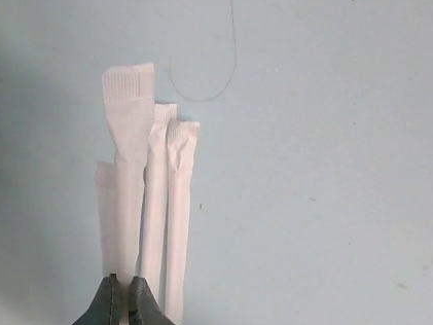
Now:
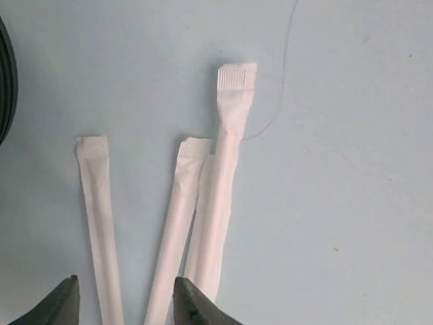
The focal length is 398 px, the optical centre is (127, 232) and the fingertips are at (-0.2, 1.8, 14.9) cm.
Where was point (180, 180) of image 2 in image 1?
[153, 146]
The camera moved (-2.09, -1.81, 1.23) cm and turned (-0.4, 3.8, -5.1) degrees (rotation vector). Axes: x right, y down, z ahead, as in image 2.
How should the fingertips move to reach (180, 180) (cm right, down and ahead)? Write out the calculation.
Match in image 1: (153, 146)
Lens distortion: small
Corrected for the turn = (153, 146) rotated by (0.4, -3.8, 5.1) degrees = (134, 145)
Shift in x = 134 - 180 = -46 px
Pixels from centre = 134 - 127 = 7 px
Depth = (focal length * move right - pixels from centre * move ahead) / shift = (398 * (-2.09) - 7 * 1.23) / (-46) = (-831.82 - 8.61) / (-46) = -840.43 / (-46) = 18.3 cm
Right of the camera = (x - centre x) * depth / focal length = (180 - 127) * 18.3 / 398 = 2.4 cm
Down from the camera = (y - centre y) * depth / focal length = (180 - 232) * 18.3 / 398 = -2.4 cm
From the fingertips = (right, down, depth) - fingertips = (2.4, -2.4, 18.3) - (-0.2, 1.8, 14.9) = (2.6, -4.2, 3.4) cm
If I closed now, would that point be between the fingertips? no
